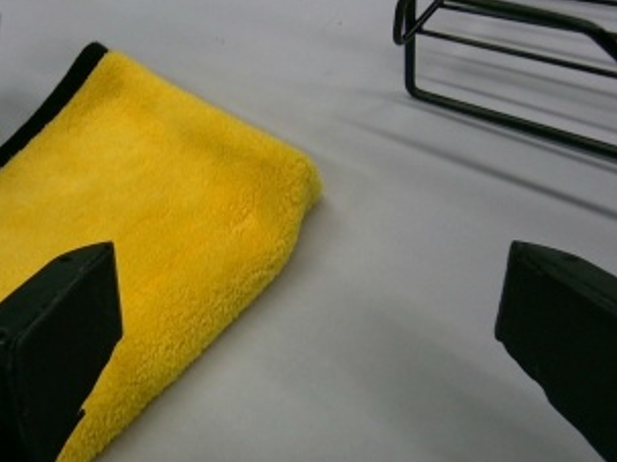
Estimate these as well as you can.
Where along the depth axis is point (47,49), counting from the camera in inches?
11.3

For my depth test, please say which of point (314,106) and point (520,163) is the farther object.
point (314,106)

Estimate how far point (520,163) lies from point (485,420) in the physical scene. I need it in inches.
3.8

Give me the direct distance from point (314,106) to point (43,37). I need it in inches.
8.8

